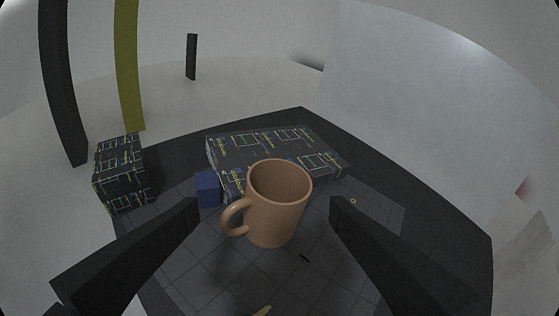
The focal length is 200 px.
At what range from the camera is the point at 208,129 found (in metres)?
0.44

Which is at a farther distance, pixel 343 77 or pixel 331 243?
pixel 343 77

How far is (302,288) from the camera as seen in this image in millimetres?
199

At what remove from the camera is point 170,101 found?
75.71 inches

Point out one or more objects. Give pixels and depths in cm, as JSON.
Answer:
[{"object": "box", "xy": [121, 174], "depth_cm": 19.3}, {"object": "bolt", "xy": [303, 257], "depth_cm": 23.1}, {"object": "mug", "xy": [265, 213], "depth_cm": 19.4}, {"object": "block", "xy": [207, 189], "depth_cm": 24.5}, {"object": "book", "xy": [269, 145], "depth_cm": 37.3}]

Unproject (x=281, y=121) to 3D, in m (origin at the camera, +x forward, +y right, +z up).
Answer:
(0.532, 0.006, 0.100)

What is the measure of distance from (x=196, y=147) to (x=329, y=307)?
1.178 feet

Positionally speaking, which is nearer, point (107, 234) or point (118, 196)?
point (118, 196)

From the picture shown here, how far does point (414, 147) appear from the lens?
0.50 meters

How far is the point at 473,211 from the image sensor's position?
38.5cm

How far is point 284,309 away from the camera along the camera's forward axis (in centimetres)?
17.4

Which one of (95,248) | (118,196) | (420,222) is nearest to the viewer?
(118,196)

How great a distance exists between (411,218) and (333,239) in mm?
190

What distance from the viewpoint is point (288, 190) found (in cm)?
26.1

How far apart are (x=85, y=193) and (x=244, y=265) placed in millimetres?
1309

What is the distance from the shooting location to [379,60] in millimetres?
493

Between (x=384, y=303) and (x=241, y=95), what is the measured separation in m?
2.44

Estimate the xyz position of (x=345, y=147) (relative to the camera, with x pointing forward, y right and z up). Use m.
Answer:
(0.483, 0.169, 0.026)
